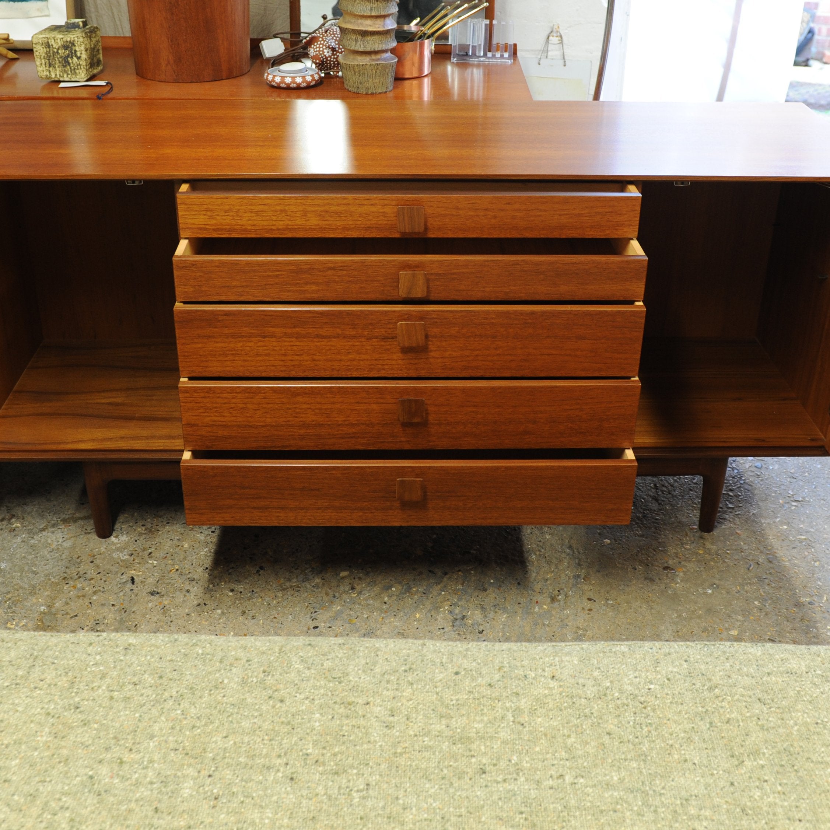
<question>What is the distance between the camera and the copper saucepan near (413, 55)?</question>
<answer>Approximately 2618mm.</answer>
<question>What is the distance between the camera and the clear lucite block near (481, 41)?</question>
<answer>Approximately 2770mm.</answer>
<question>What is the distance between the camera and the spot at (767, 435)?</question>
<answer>Approximately 2431mm.</answer>
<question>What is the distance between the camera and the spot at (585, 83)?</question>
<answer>Approximately 3030mm.</answer>
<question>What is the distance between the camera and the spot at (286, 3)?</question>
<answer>Approximately 2829mm.</answer>
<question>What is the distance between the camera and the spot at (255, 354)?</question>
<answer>Approximately 2185mm.</answer>
